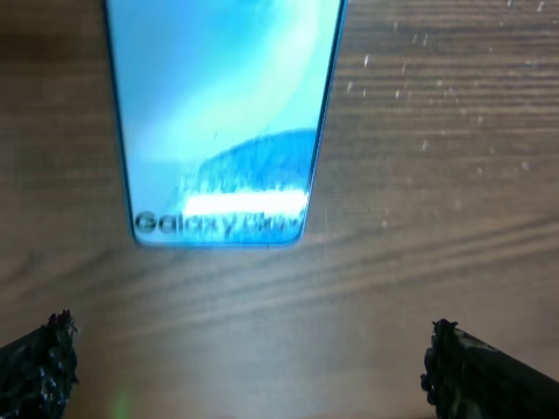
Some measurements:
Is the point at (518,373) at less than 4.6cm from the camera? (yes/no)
no
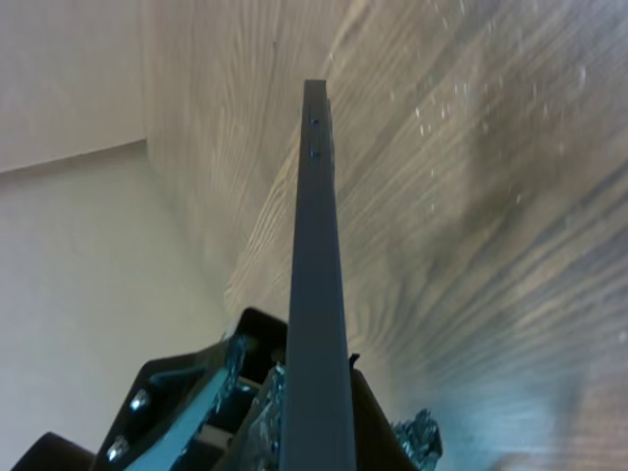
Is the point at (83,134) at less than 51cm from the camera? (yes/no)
no
